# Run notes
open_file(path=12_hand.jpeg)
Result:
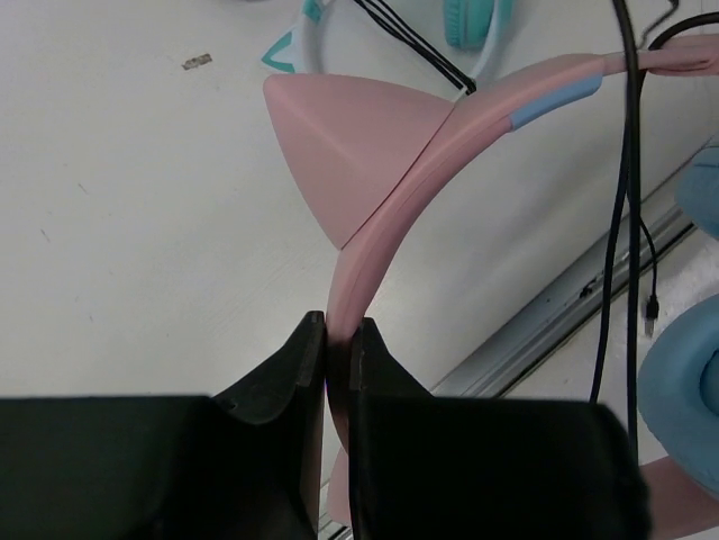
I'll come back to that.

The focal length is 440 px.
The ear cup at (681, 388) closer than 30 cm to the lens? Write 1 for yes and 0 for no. 1
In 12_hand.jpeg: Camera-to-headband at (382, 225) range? About 11.2 cm.
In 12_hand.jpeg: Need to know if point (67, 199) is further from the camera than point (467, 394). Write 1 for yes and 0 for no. 1
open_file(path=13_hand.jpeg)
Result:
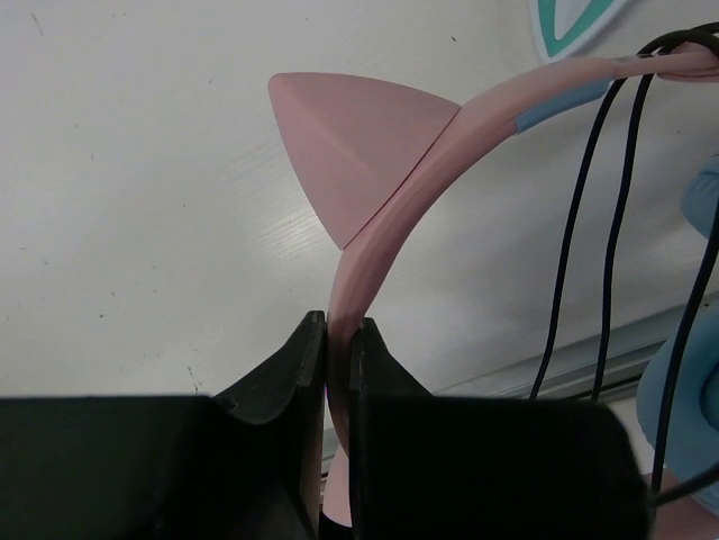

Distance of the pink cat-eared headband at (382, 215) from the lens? About 11.1 cm.
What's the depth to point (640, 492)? About 3.1 cm.
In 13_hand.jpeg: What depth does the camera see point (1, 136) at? About 35.8 cm.
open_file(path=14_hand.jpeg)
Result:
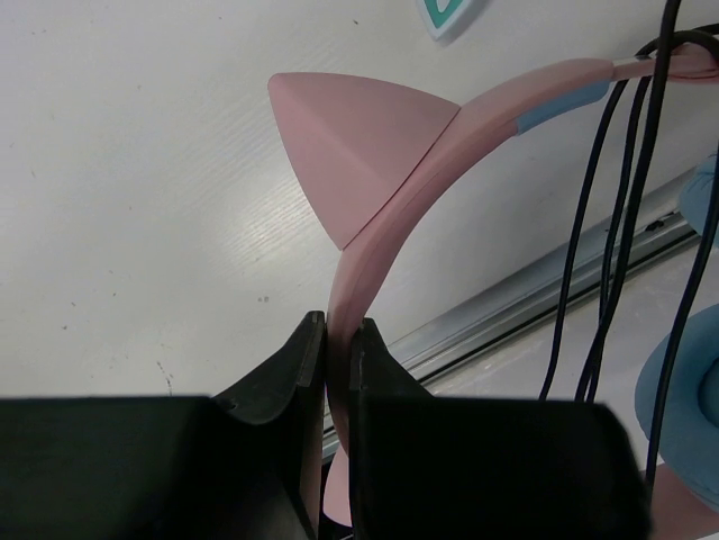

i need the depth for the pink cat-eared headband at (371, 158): About 10.9 cm.
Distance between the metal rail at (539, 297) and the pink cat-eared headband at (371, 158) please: About 24.0 cm.
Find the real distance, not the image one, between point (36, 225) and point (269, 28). About 25.0 cm.
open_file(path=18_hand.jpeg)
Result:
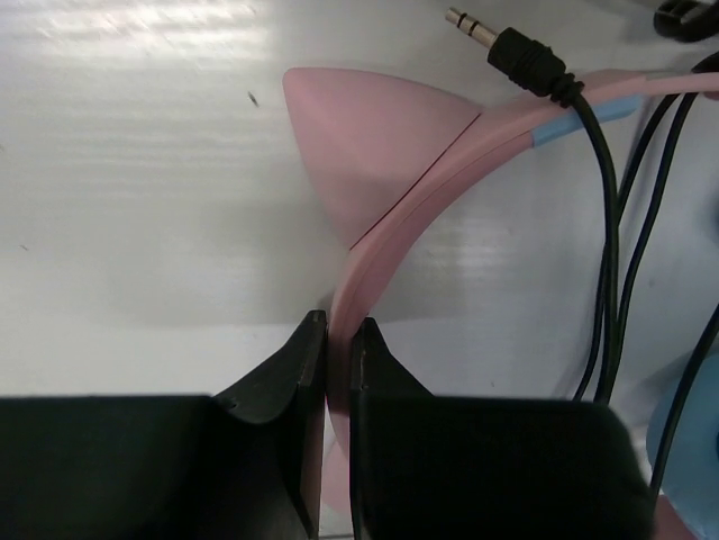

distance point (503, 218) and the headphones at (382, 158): About 5.3 cm.
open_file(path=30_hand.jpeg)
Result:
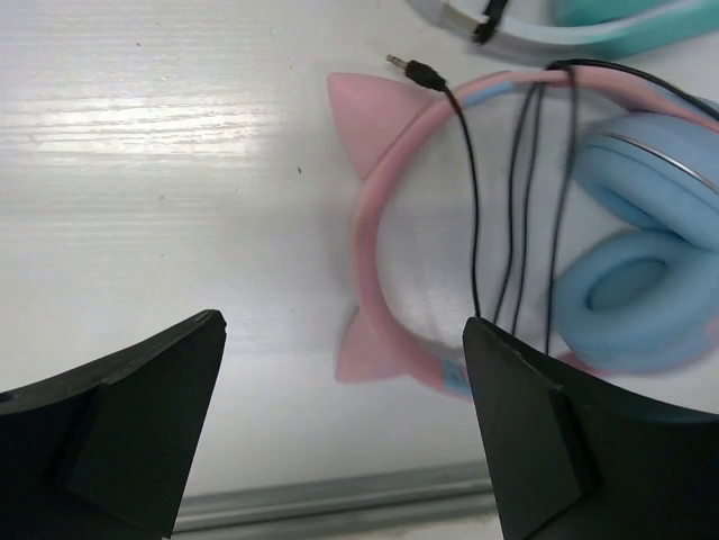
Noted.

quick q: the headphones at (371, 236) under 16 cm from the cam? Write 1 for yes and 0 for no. 0
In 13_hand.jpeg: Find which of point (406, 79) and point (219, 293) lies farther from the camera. Point (219, 293).
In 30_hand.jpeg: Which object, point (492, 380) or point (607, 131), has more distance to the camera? Point (607, 131).
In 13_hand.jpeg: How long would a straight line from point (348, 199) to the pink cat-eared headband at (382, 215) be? About 1.1 cm.
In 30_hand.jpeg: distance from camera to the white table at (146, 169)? About 21.8 cm.
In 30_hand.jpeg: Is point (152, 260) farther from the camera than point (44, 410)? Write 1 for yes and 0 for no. 1
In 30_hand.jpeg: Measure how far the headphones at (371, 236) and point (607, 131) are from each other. About 12.7 cm.
